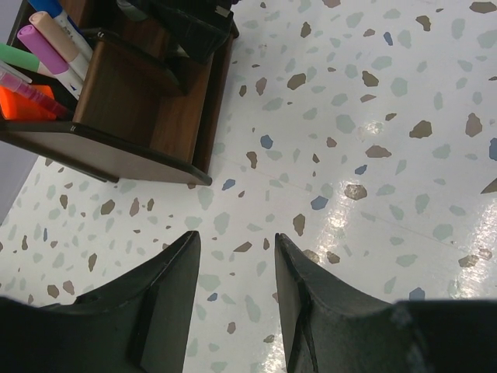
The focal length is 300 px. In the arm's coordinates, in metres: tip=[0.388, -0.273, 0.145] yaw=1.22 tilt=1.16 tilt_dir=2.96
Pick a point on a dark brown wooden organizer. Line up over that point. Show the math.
Dark brown wooden organizer: at (132, 100)
Where the gripper would land: (295, 256)
Error right in the picture ≈ -0.116 m
Error up in the picture ≈ 0.127 m
Picture right, in the arm's axes = (cos(yaw), sin(yaw)) = (cos(1.22), sin(1.22)) = (0.344, 0.939)
Picture up, in the arm's axes = (-sin(yaw), cos(yaw)) = (-0.939, 0.344)
Move = error right × picture right + error up × picture up = -0.116 × (0.344, 0.939) + 0.127 × (-0.939, 0.344) = (-0.159, -0.065) m
New position = tip + move = (0.388, -0.273) + (-0.159, -0.065) = (0.229, -0.338) m
Length of the move = √((-0.159)² + (-0.065)²) = 0.172 m
Lined up to begin with (within 0.02 m)? 0.172 ≥ 0.02, so no
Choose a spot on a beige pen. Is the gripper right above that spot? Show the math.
Beige pen: at (58, 36)
Where the gripper would land: (295, 256)
Error right in the picture ≈ -0.119 m
Error up in the picture ≈ 0.135 m
Picture right, in the arm's axes = (cos(yaw), sin(yaw)) = (cos(1.22), sin(1.22)) = (0.344, 0.939)
Picture up, in the arm's axes = (-sin(yaw), cos(yaw)) = (-0.939, 0.344)
Move = error right × picture right + error up × picture up = -0.119 × (0.344, 0.939) + 0.135 × (-0.939, 0.344) = (-0.168, -0.065) m
New position = tip + move = (0.388, -0.273) + (-0.168, -0.065) = (0.220, -0.338) m
Length of the move = √((-0.168)² + (-0.065)²) = 0.180 m
Lined up (within 0.02 m)? 0.180 ≥ 0.02, so no
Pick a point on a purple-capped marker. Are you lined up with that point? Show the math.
Purple-capped marker: at (43, 47)
Where the gripper would land: (295, 256)
Error right in the picture ≈ -0.128 m
Error up in the picture ≈ 0.128 m
Picture right, in the arm's axes = (cos(yaw), sin(yaw)) = (cos(1.22), sin(1.22)) = (0.344, 0.939)
Picture up, in the arm's axes = (-sin(yaw), cos(yaw)) = (-0.939, 0.344)
Move = error right × picture right + error up × picture up = -0.128 × (0.344, 0.939) + 0.128 × (-0.939, 0.344) = (-0.164, -0.076) m
New position = tip + move = (0.388, -0.273) + (-0.164, -0.076) = (0.224, -0.349) m
Length of the move = √((-0.164)² + (-0.076)²) = 0.181 m
Lined up (within 0.02 m)? 0.181 ≥ 0.02, so no
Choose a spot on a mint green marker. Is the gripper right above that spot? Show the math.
Mint green marker: at (19, 58)
Where the gripper would land: (295, 256)
Error right in the picture ≈ -0.171 m
Error up in the picture ≈ 0.139 m
Picture right, in the arm's axes = (cos(yaw), sin(yaw)) = (cos(1.22), sin(1.22)) = (0.344, 0.939)
Picture up, in the arm's axes = (-sin(yaw), cos(yaw)) = (-0.939, 0.344)
Move = error right × picture right + error up × picture up = -0.171 × (0.344, 0.939) + 0.139 × (-0.939, 0.344) = (-0.189, -0.113) m
New position = tip + move = (0.388, -0.273) + (-0.189, -0.113) = (0.199, -0.386) m
Length of the move = √((-0.189)² + (-0.113)²) = 0.220 m
Lined up (within 0.02 m)? 0.220 ≥ 0.02, so no
